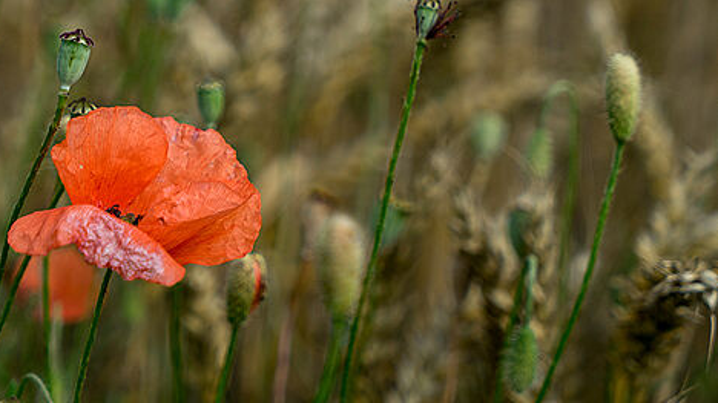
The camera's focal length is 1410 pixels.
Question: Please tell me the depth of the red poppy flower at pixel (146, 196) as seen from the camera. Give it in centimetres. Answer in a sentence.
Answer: The red poppy flower at pixel (146, 196) lies at roughly 35.9 cm from the camera.

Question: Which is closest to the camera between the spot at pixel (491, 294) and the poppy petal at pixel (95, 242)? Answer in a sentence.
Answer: Out of the spot at pixel (491, 294) and the poppy petal at pixel (95, 242), closest to the camera is the poppy petal at pixel (95, 242).

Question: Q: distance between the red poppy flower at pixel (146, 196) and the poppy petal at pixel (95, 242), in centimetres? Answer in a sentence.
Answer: Going straight from the red poppy flower at pixel (146, 196) to the poppy petal at pixel (95, 242) covers 4.9 cm.

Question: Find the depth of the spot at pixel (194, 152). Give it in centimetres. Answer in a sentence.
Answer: The depth of the spot at pixel (194, 152) is 36.0 cm.

